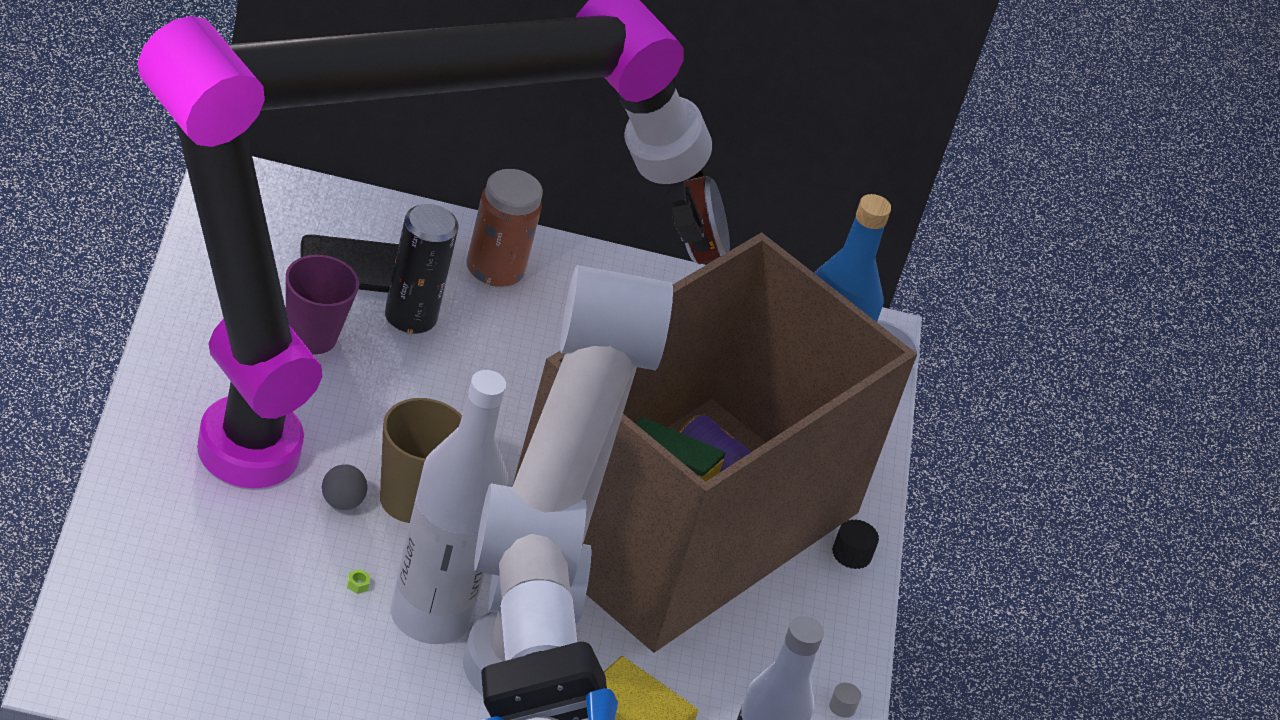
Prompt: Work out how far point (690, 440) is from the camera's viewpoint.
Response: 10.4 ft.

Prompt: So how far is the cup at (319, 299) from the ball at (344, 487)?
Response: 0.9 ft.

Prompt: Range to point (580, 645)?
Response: 8.5 ft.

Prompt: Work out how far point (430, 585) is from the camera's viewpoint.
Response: 9.8 ft.

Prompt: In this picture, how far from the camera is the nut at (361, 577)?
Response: 10.1 ft.

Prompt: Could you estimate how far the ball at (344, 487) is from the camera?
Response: 10.2 ft.

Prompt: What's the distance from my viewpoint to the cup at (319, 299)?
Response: 10.8 ft.

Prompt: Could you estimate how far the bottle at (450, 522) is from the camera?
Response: 9.6 ft.

